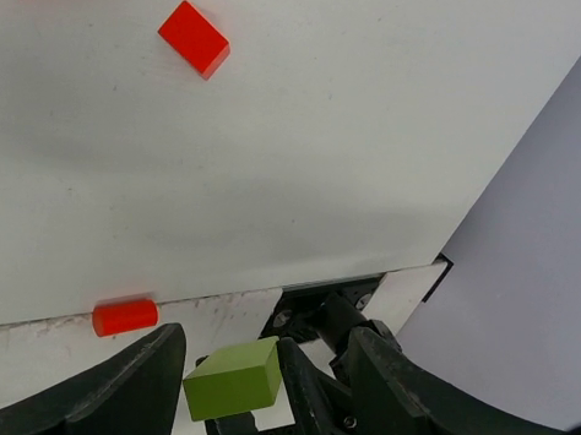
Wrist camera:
**Question:** To keep the red block located at 186,30 in the shot while discarding one half, right or left, which half goes?
**Answer:** Right.

**Question:** After a quarter turn to the left, which edge would the red block located at 186,30 be closer to, the top or bottom?
**Answer:** Bottom.

**Question:** Assuming identical actual sizes, which would cover more pixels: the lime green block located at 238,379 or the red block located at 186,30?
**Answer:** The lime green block.

**Question:** If the screen darkens row by row starting at the top, which of the red block located at 186,30 or the lime green block located at 238,379 goes dark first?
**Answer:** The red block.

**Question:** Subtracting the camera distance of the red block located at 186,30 from that of the lime green block located at 238,379, is the result positive or negative?
**Answer:** Negative.

